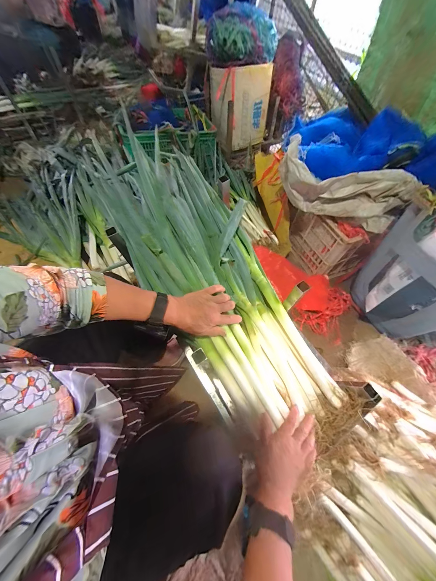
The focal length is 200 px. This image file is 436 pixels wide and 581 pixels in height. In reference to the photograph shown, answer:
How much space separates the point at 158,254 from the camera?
18.23 inches

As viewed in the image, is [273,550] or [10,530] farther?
[273,550]

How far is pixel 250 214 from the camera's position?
3.654 ft

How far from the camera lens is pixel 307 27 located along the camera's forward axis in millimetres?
1118

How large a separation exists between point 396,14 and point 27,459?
1515 mm

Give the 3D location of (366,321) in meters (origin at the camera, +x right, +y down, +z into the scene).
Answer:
(0.617, 0.130, 0.852)

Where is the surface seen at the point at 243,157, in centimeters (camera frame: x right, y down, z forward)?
(17.6, -91.8, 141.0)

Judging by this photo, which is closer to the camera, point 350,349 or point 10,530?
point 10,530

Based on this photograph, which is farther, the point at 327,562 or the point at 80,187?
the point at 80,187

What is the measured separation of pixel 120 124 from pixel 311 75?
1.089 meters

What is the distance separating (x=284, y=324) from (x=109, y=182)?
2.094 ft

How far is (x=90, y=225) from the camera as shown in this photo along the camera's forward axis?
956mm

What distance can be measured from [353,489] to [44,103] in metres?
2.802

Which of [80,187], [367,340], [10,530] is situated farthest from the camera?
[80,187]

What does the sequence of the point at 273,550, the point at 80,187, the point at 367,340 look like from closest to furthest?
the point at 273,550 → the point at 367,340 → the point at 80,187

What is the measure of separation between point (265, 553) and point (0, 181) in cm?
185.9

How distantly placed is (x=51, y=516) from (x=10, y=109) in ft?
6.979

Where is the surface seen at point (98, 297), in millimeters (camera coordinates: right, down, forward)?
(-199, 12, 343)

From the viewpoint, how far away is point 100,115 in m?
1.671

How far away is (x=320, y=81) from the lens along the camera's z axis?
1.102 meters

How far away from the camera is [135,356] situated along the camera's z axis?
24.36 inches

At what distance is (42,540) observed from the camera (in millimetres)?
164

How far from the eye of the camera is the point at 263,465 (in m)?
0.357
